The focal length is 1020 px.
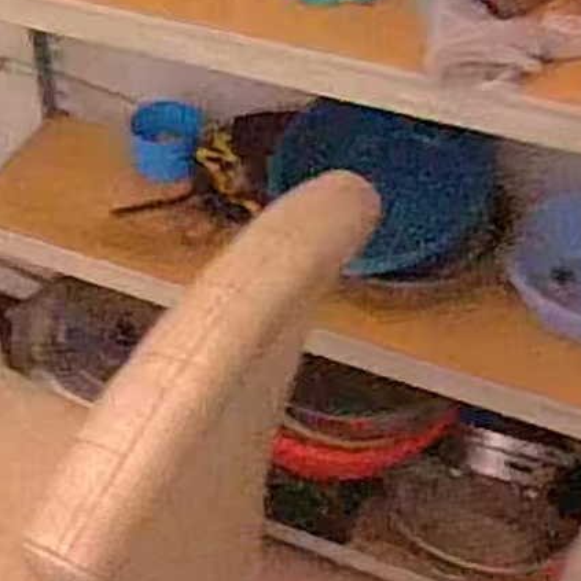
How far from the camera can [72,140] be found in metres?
1.553

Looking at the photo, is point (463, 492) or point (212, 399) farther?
point (463, 492)

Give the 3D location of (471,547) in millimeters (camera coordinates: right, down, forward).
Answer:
(270, 386, 1552)

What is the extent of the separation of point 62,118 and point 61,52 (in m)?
0.099

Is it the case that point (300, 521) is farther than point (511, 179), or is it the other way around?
point (300, 521)

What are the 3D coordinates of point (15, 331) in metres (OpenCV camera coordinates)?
(-0.467, 0.070, 1.693)

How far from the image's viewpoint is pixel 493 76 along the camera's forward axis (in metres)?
1.037

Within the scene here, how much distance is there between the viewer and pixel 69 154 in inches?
61.05

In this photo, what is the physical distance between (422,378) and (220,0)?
550mm

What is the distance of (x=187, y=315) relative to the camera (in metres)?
0.718

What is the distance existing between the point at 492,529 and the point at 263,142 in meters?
0.670

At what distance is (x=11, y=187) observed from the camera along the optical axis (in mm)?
1573

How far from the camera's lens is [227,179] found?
4.536 ft

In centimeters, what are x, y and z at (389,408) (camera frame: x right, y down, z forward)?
(14.9, 18.0, 156.1)

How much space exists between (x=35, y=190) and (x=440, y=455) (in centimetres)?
74.1

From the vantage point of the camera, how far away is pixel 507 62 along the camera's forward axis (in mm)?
1030

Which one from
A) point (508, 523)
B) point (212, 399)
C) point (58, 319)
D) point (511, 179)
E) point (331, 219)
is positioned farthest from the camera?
point (58, 319)

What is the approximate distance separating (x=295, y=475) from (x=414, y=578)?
0.239 metres

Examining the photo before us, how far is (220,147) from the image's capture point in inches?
54.32

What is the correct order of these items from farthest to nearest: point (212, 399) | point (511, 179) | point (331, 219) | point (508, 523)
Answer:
point (508, 523)
point (511, 179)
point (331, 219)
point (212, 399)

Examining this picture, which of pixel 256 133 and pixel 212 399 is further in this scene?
pixel 256 133

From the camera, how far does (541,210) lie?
48.83 inches

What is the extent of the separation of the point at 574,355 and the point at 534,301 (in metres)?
0.080
